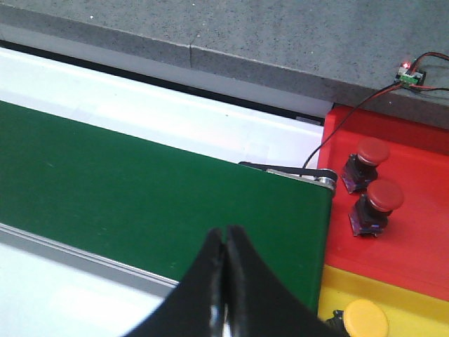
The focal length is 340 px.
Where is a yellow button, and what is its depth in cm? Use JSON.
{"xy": [363, 319], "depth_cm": 29.5}
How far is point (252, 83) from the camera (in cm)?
50.9
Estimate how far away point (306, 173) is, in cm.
40.1
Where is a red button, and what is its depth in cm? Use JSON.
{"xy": [386, 196], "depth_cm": 37.3}
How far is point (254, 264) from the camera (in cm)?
8.6
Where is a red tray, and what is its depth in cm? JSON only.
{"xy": [407, 258], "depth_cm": 41.0}
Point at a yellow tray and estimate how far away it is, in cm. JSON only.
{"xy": [415, 314], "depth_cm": 36.9}
